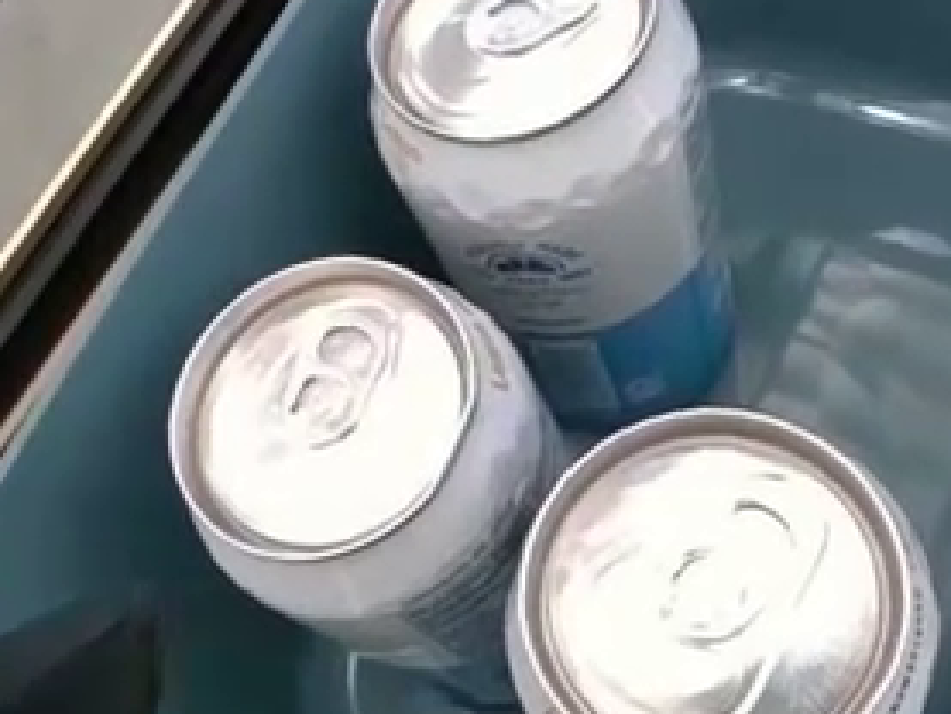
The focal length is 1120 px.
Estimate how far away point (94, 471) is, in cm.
21.5
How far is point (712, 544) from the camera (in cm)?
16.1
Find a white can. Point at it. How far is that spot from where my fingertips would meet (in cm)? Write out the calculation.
Where the fingertips would meet: pixel (574, 647), depth ≈ 11.0 cm
White can: pixel (365, 441), depth ≈ 18.1 cm
Ahead = object depth − fingertip depth = 18.1 − 11.0 = 7.1 cm
Right of the fingertips ≈ -2.7 cm
Down from the fingertips ≈ -2.1 cm
Straight-line distance = √(ahead² + right² + down²) = √(7.1² + (-2.7)² + (-2.1)²) = 7.9 cm
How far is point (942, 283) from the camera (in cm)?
29.1
